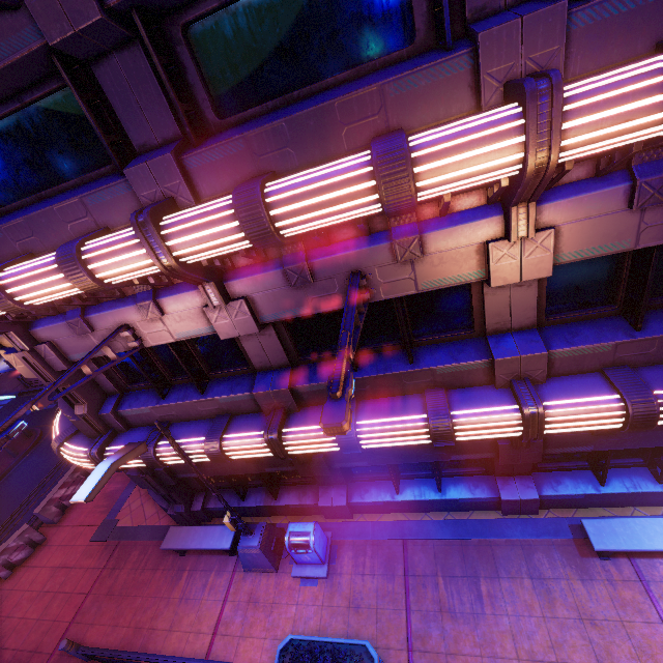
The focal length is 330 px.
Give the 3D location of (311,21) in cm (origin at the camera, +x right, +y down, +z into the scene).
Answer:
(-27, -411, 439)

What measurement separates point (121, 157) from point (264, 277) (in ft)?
9.95

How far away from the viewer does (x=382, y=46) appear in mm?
4441

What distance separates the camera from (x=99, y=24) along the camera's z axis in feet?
13.4

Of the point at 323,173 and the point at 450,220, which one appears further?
the point at 450,220

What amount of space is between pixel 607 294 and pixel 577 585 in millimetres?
6423

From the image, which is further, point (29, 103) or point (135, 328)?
point (135, 328)

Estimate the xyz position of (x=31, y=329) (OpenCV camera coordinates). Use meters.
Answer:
(-6.62, -0.03, 7.32)

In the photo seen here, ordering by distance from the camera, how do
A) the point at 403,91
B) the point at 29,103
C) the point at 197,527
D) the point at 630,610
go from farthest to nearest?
the point at 197,527 → the point at 630,610 → the point at 29,103 → the point at 403,91

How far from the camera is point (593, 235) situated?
188 inches

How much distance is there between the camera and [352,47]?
448cm

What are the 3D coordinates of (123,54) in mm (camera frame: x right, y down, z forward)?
(-2888, -3853, 4609)

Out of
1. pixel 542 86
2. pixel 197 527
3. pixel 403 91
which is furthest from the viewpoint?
pixel 197 527

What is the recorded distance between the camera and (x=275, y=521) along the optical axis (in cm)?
1062

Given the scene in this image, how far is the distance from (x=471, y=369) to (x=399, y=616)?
6.21m

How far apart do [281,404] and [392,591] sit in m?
5.51

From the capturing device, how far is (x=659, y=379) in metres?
5.60

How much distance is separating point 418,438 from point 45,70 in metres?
8.47

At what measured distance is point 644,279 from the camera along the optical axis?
524cm

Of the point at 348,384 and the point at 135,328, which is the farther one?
the point at 135,328

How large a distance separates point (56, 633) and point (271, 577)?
6772mm

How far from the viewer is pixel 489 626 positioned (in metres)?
7.19

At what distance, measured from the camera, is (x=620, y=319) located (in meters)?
5.91
